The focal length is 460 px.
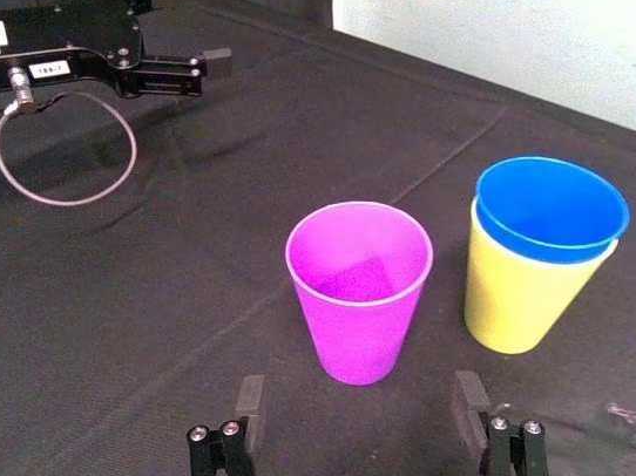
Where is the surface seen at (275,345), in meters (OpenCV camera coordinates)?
(-0.024, 0.061, 0.264)

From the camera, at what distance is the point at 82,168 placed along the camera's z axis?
40.3 centimetres

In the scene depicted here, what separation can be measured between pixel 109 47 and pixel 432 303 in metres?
0.256

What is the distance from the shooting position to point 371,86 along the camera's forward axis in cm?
49.0

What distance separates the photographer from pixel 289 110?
461 mm

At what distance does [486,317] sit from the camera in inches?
9.28

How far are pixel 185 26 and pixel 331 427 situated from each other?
0.603 metres

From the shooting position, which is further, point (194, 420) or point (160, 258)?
point (160, 258)

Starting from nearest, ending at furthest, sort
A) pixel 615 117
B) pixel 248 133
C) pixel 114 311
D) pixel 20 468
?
pixel 20 468 → pixel 114 311 → pixel 248 133 → pixel 615 117

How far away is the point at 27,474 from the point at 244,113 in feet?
1.126

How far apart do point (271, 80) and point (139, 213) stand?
23.6cm

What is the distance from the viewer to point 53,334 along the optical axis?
277mm

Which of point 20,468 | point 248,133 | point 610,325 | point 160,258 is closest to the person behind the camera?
point 20,468

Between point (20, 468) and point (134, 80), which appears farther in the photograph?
point (134, 80)

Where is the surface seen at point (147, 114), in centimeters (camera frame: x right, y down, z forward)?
(-17.2, -12.5, 46.9)

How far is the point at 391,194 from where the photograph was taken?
0.359 metres

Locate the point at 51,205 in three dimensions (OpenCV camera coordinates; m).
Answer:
(-0.210, -0.025, 0.367)

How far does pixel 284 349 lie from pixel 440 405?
89 millimetres

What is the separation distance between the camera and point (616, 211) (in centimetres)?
19.8

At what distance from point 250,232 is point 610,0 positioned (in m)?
0.584

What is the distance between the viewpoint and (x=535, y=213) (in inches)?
9.46

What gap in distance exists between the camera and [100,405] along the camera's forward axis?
0.243 meters

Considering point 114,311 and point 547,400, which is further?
point 114,311
